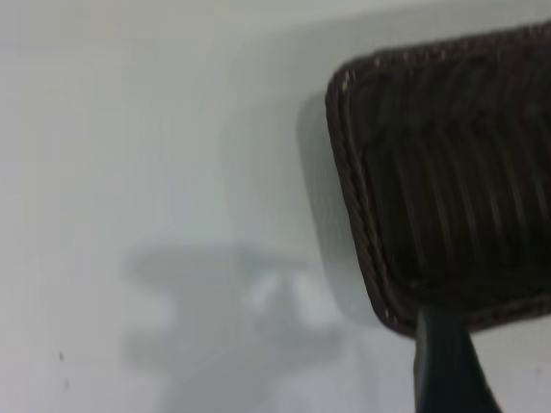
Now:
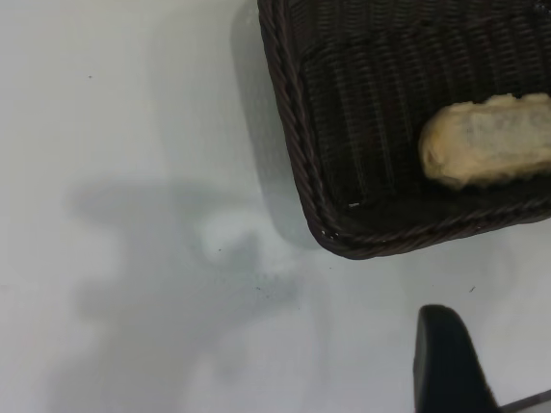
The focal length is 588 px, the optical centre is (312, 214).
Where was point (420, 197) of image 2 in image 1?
[482, 280]
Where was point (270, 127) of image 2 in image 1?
[334, 211]
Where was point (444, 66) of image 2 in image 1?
[502, 153]
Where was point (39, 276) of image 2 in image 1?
[117, 351]
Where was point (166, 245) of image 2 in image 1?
[234, 323]
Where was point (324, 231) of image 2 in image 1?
[387, 311]
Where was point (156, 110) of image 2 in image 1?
[230, 196]
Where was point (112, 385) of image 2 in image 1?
out of view
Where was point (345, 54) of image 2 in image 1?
[405, 143]
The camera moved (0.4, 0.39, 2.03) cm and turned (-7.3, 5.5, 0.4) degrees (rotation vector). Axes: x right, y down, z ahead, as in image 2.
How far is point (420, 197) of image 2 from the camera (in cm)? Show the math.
Same point in image 1: (482, 280)
Lens distortion: small
With the camera's turn undone = (482, 280) rotated by (7.3, -5.5, -0.4) degrees = (422, 203)
Shift in y = 203 - 197 = 6 px, too small to triangulate
Depth ≈ 46.0 cm
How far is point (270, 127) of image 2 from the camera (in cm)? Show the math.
Same point in image 1: (334, 211)
Lens distortion: small
With the camera's turn undone = (334, 211) rotated by (7.3, -5.5, -0.4) degrees = (277, 136)
Shift in y = 136 - 127 = 9 px, too small to triangulate
Depth ≈ 46.2 cm
